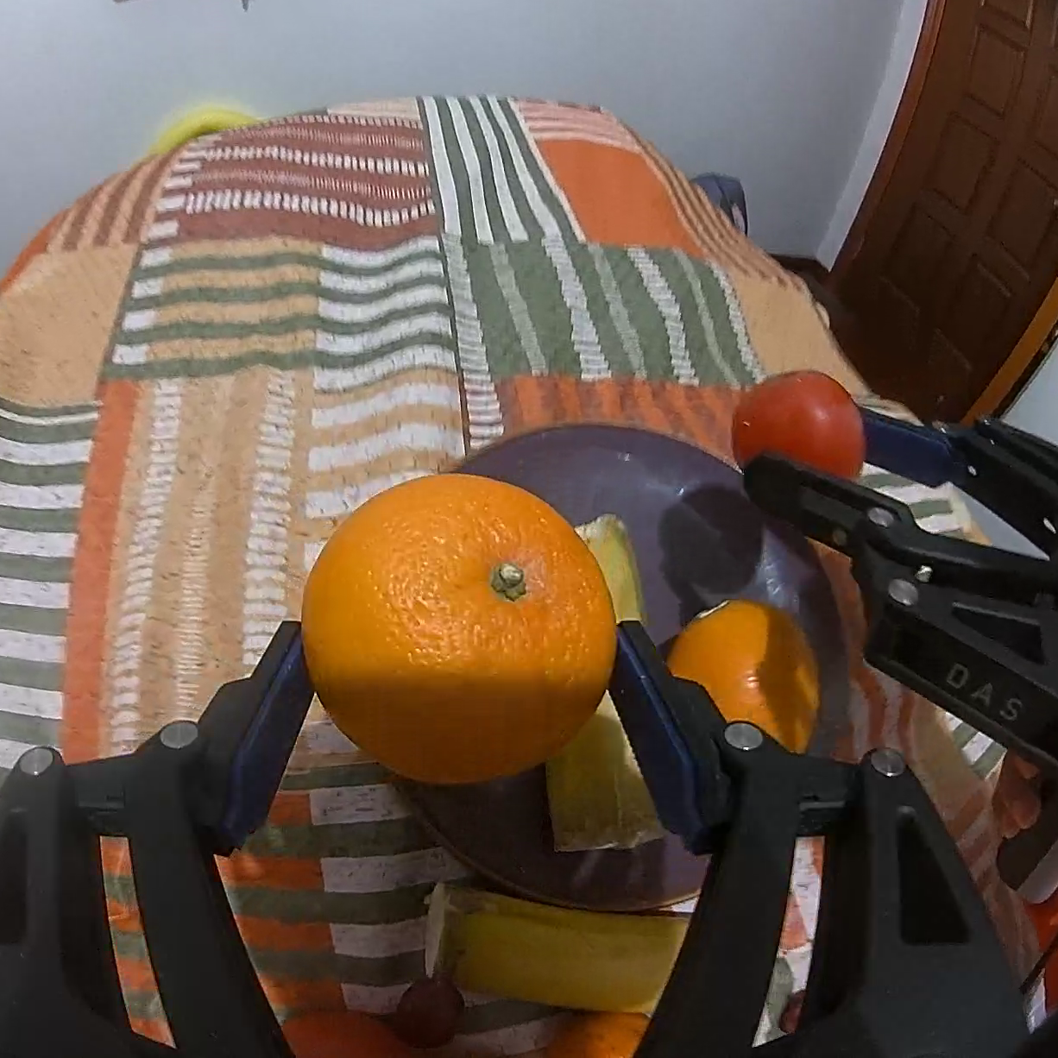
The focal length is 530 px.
Prompt: Estimate how far the fruit @ <800, 417> lies from the striped patchwork cloth @ <278, 324> in the physical scene. Report lengths in meters. Just the number.
Response: 0.248

Prompt: Pick the farther one: the orange @ <460, 623> or the striped patchwork cloth.
Response: striped patchwork cloth

Prompt: Do you know how wide the orange @ <460, 623> is in meters? Just the number.
Response: 0.062

